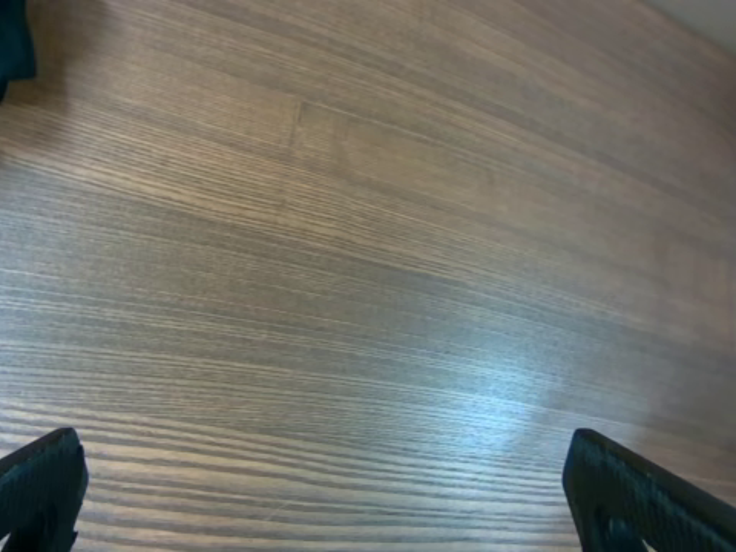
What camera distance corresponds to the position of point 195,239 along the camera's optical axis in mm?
286

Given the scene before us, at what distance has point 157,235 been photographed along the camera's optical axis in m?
0.28

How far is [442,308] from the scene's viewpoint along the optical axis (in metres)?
0.36

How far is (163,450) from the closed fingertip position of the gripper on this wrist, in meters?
0.20

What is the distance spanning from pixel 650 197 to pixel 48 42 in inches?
20.36

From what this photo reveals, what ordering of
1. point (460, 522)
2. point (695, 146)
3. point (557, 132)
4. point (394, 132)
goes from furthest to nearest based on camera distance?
point (695, 146)
point (557, 132)
point (394, 132)
point (460, 522)

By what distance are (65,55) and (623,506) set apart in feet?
1.09

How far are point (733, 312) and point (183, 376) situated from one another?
0.54 metres

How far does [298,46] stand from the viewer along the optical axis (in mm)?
350

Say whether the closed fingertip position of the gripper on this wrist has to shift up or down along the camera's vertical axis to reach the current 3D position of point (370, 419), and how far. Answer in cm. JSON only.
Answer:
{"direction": "down", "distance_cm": 5.6}

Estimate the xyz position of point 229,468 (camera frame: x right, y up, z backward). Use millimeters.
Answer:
(-77, -106, -268)

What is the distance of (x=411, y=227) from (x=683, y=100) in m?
0.41

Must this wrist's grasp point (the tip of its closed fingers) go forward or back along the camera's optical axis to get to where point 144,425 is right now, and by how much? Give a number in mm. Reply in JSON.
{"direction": "forward", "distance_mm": 158}

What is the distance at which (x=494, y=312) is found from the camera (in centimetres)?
38.1

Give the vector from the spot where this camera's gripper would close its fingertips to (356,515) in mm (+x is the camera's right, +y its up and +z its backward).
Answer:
(1, -110, -202)

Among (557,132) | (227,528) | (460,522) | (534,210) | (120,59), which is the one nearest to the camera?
(227,528)

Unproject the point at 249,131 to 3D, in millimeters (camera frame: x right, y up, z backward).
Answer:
(-77, 94, -317)

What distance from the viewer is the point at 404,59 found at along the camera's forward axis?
1.291 feet

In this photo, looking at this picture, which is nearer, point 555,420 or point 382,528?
point 382,528

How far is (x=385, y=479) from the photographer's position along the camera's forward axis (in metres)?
0.31

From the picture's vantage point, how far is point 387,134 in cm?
36.9

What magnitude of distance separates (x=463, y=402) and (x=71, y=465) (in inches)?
11.59

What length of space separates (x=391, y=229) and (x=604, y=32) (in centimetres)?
36.0

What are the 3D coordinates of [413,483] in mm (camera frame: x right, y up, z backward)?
(28, -132, -319)

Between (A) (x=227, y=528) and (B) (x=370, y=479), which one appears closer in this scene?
(A) (x=227, y=528)

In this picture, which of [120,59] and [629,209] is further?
[629,209]

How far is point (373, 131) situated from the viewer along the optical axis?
0.36 meters
